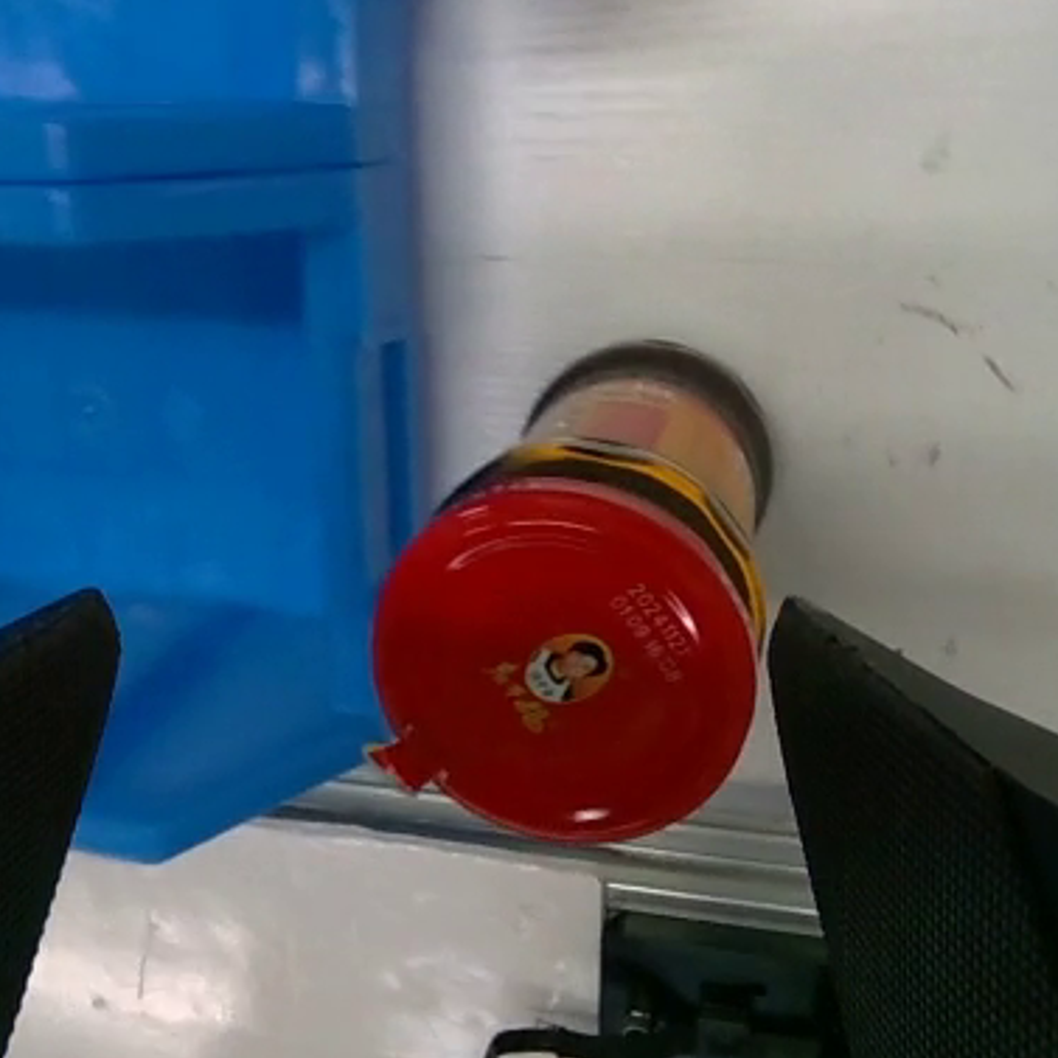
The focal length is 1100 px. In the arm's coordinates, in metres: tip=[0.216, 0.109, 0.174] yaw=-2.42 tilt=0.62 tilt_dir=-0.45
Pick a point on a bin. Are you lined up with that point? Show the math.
Bin: at (9, 231)
Going straight down, the gripper lands at: (493, 552)
Error right in the picture ≈ -0.101 m
Error up in the picture ≈ 0.045 m
Picture right, in the arm's axes = (cos(yaw), sin(yaw)) = (cos(-2.42), sin(-2.42)) = (-0.751, -0.661)
Picture up, in the arm's axes = (-sin(yaw), cos(yaw)) = (0.661, -0.751)
Move = error right * picture right + error up * picture up = -0.101 * (-0.751, -0.661) + 0.045 * (0.661, -0.751) = (0.106, 0.033) m
New position = tip + move = (0.216, 0.109) + (0.106, 0.033) = (0.322, 0.142) m
Distance to move = sqrt(0.106^2 + 0.033^2) = 0.111 m
Lined up (within 0.02 m)? 0.111 >= 0.02, so no
